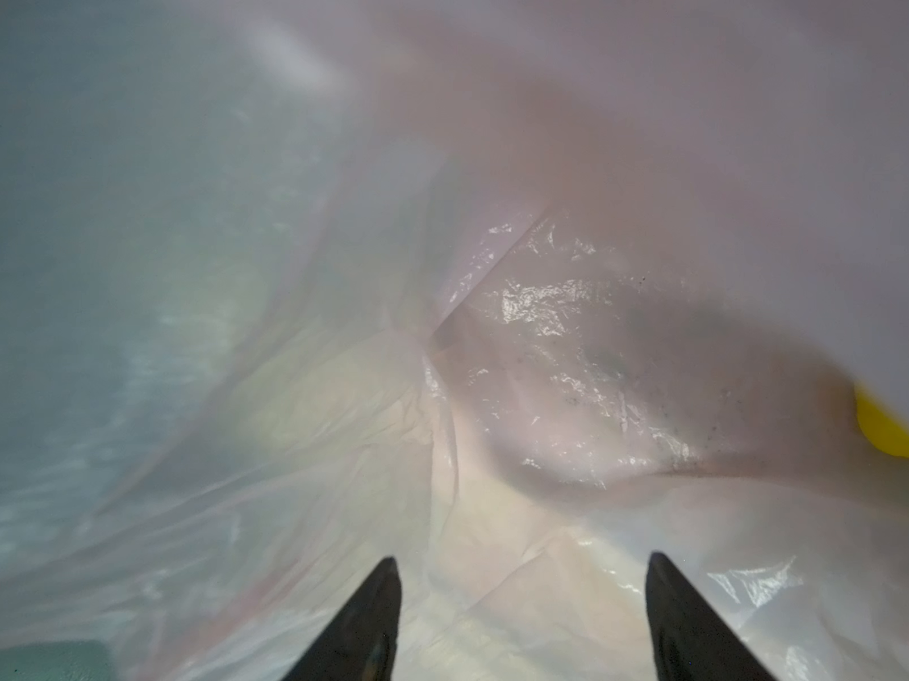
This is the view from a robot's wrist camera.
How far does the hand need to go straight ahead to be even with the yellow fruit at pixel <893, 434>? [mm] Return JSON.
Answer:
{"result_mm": 104}
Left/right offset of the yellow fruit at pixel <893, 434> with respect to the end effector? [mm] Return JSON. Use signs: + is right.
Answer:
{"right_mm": 204}
